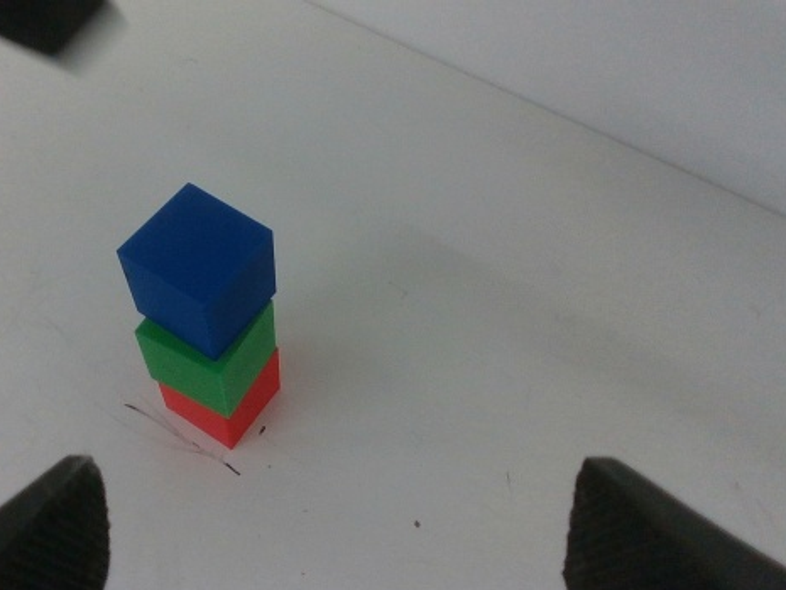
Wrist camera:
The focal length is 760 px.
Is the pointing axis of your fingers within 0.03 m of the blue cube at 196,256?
No.
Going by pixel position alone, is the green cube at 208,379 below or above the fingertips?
Above.
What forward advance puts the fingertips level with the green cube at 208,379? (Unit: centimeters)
24.7 cm.
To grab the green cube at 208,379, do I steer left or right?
Left.
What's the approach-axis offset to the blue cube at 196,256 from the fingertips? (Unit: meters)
0.229 m.
